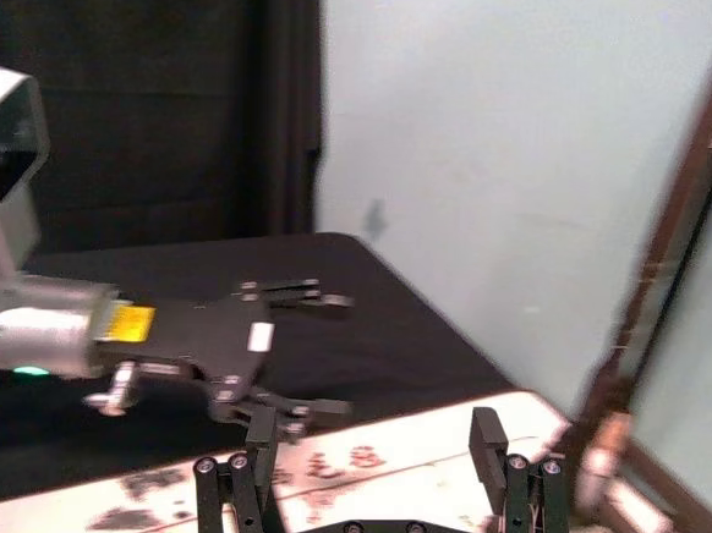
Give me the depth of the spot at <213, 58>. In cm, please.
I'd estimate 86 cm.
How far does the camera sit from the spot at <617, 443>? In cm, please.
Somewhere near 25 cm.
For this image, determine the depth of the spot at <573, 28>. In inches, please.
16 in.
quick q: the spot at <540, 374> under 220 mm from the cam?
No
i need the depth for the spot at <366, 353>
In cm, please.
51 cm, roughly.
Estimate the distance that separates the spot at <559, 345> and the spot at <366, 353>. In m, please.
Close to 0.19 m.
